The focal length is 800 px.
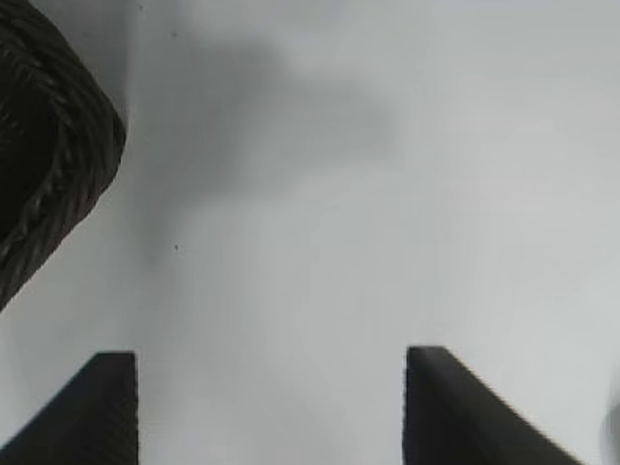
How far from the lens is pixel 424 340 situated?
1.036ft

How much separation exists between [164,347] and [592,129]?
7.42 inches

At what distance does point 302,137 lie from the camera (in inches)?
12.89

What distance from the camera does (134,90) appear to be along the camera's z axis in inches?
13.47

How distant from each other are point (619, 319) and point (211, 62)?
0.188 m

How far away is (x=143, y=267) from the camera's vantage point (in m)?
0.338

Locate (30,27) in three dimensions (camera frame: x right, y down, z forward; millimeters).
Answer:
(-107, -79, 301)

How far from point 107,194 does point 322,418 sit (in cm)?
13.0

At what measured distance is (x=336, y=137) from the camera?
1.066 ft

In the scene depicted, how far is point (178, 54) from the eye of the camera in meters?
0.339

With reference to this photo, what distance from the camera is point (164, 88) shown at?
0.339 m

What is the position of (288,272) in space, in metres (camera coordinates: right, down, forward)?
(-0.009, 0.016, 0.326)

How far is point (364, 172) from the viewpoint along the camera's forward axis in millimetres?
322

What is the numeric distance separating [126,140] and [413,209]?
0.412 ft

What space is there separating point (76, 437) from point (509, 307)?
0.793ft

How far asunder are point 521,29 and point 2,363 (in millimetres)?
257

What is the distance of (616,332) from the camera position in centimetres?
30.3

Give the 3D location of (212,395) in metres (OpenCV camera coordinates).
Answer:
(-0.040, 0.066, 0.330)
